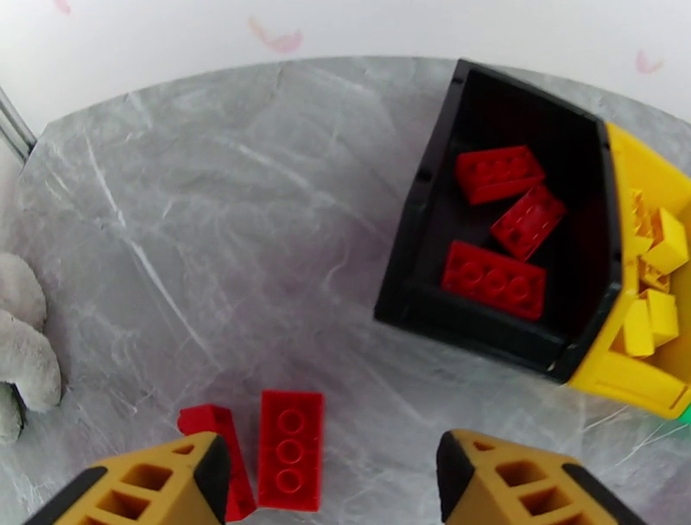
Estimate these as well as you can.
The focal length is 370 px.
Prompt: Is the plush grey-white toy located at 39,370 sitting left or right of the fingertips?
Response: Left.

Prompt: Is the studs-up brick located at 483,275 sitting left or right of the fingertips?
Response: Right.

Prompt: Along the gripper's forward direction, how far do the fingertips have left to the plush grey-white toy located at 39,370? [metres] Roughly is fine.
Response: 0.07 m.

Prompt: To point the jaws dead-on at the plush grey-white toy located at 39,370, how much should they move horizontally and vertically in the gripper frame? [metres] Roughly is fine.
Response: Left 0.21 m and down 0.06 m.

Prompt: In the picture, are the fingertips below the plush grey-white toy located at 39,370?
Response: Yes.

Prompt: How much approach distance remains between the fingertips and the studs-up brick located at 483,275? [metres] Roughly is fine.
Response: 0.12 m.

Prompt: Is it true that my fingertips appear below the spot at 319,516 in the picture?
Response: No.

